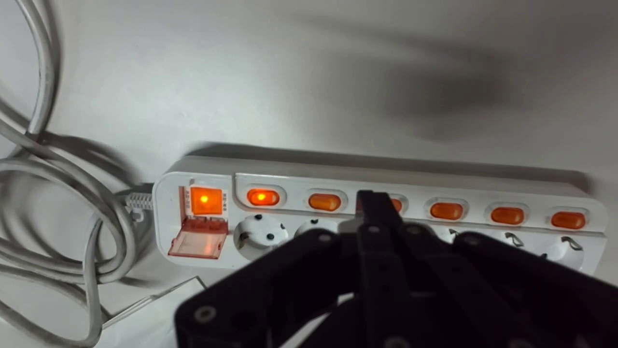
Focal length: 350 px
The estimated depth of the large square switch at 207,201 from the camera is 24.6 cm.
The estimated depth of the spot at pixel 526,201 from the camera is 23.9 cm.
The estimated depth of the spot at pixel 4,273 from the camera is 29.6 cm.
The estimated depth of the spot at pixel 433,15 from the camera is 23.3 cm.
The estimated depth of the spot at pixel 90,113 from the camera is 25.9 cm.
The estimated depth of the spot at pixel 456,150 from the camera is 26.6 cm.
